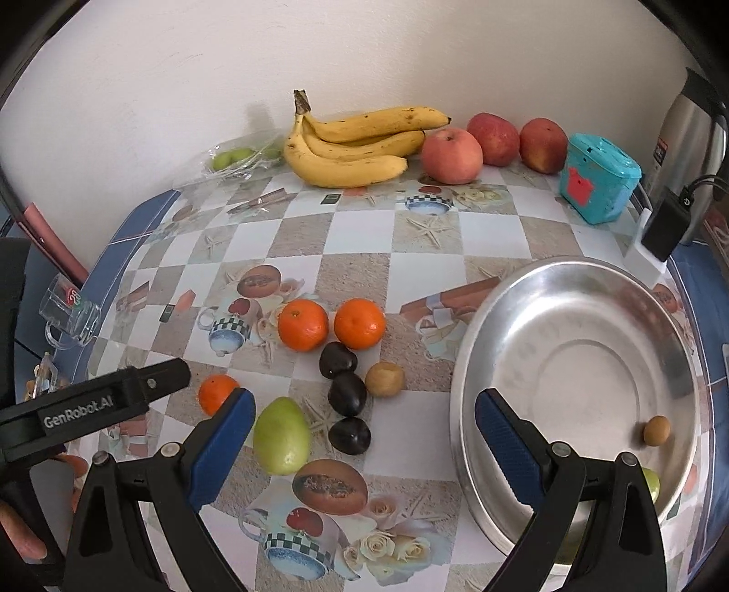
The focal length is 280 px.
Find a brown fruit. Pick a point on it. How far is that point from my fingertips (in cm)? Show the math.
Where the fingertips would meet: pixel (365, 390), depth ≈ 12.9 cm
Brown fruit: pixel (386, 377), depth ≈ 17.4 cm
Forward = object depth - fingertip depth = 17.4 - 12.9 = 4.5 cm
Right of the fingertips ≈ 1.3 cm
Down from the fingertips ≈ 0.4 cm
Total distance = sqrt(forward^2 + right^2 + down^2) = sqrt(4.5^2 + 1.3^2 + 0.4^2) = 4.7 cm
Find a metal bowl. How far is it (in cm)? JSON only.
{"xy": [573, 342], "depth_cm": 17.5}
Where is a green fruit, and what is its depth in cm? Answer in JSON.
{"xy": [282, 436], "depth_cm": 15.3}
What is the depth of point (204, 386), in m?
0.186
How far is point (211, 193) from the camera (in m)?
0.414
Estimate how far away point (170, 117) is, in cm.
35.6
